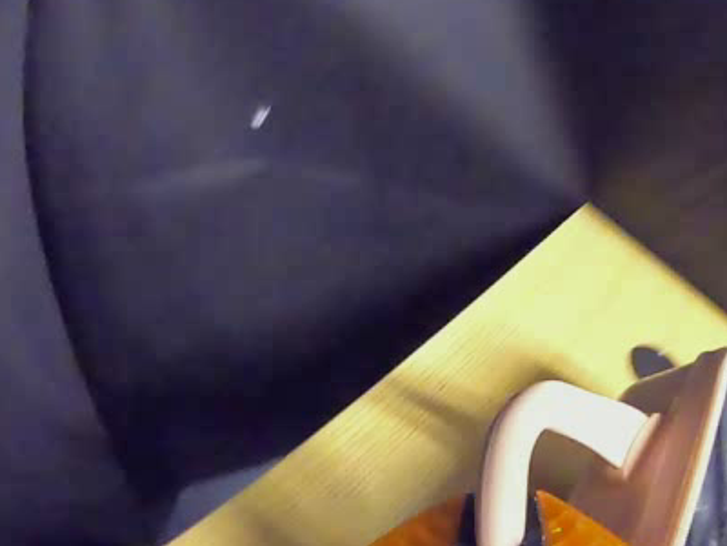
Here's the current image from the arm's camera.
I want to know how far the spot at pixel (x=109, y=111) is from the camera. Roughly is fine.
about 347 mm
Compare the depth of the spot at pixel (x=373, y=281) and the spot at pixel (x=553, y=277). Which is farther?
the spot at pixel (x=373, y=281)
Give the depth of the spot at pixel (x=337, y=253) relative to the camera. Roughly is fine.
about 533 mm
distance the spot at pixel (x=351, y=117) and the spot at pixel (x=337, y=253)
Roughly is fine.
about 153 mm
